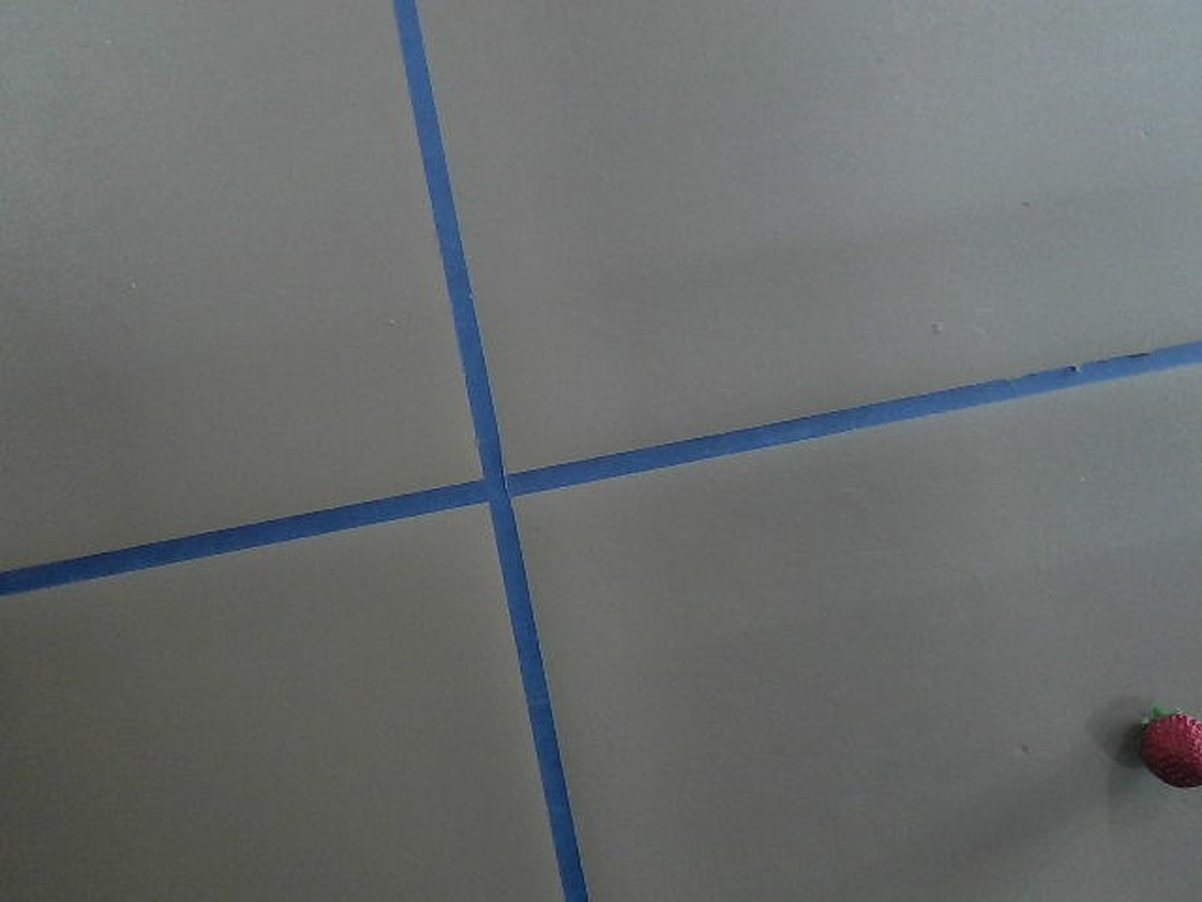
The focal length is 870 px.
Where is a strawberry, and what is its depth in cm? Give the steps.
Location: (1174, 746)
Edge pixels: (1168, 713), (1168, 784)
Apparent size = 784 - 713 = 71 px
Physical size ≈ 3.0 cm
Distance from the camera = focal length · physical size / apparent size = 870 · 3.0 / 71 = 36.8 cm
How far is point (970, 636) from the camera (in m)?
0.39
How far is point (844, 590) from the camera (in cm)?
38.3
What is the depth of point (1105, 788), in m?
0.39
